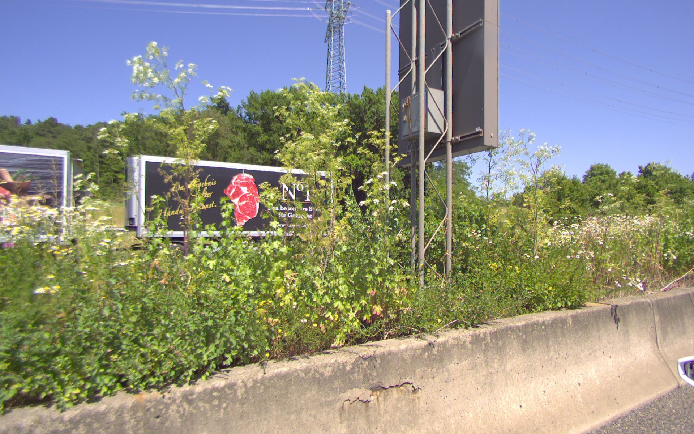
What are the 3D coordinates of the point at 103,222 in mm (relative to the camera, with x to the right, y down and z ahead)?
(-1802, 22, 2604)

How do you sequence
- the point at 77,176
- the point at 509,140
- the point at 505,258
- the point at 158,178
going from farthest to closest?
the point at 509,140
the point at 505,258
the point at 77,176
the point at 158,178

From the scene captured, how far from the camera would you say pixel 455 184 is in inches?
2212

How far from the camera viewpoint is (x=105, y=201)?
2.44 meters

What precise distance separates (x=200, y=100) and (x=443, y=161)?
2.11 m

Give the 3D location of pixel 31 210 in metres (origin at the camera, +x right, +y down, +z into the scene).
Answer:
(-1.73, -0.05, 1.94)

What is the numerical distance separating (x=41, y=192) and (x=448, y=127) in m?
3.06

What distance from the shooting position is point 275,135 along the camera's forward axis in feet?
7.07

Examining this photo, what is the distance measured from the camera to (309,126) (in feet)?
9.24

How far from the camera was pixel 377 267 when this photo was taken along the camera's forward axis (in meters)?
3.75

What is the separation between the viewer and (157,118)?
6.68ft

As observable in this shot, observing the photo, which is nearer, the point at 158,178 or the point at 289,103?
the point at 158,178

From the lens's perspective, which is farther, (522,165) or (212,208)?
(522,165)

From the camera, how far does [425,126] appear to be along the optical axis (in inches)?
130

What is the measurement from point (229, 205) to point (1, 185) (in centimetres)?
108

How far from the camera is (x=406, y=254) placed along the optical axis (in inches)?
150

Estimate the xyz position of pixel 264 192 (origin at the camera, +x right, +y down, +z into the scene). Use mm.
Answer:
(-511, -158, 2129)

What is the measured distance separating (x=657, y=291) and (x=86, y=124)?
5169 mm

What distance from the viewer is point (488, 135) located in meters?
3.13

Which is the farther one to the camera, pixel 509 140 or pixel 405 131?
pixel 509 140

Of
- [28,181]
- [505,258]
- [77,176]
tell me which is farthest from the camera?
[505,258]

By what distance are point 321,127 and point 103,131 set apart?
1430mm

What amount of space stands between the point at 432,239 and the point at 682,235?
357 centimetres
